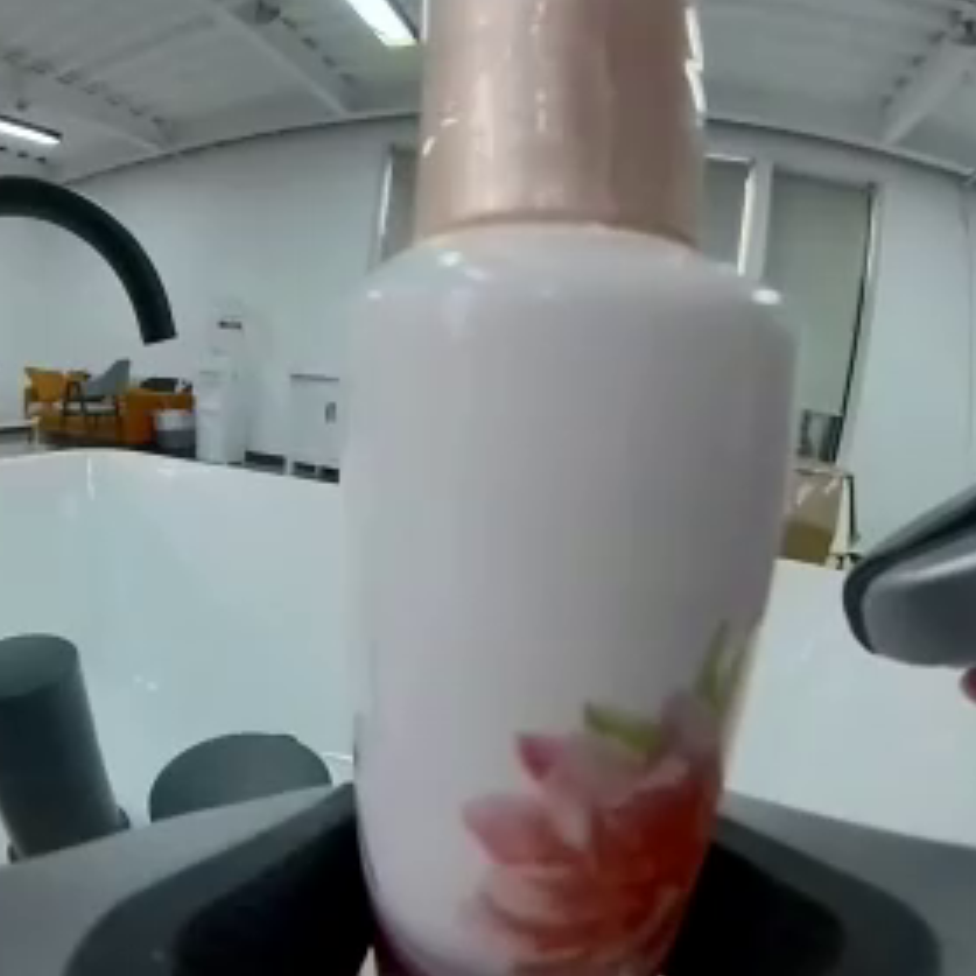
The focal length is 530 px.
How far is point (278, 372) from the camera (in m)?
4.103
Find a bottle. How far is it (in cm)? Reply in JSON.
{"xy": [571, 393], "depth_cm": 4.6}
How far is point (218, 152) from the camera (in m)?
3.797
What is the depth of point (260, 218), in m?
3.842
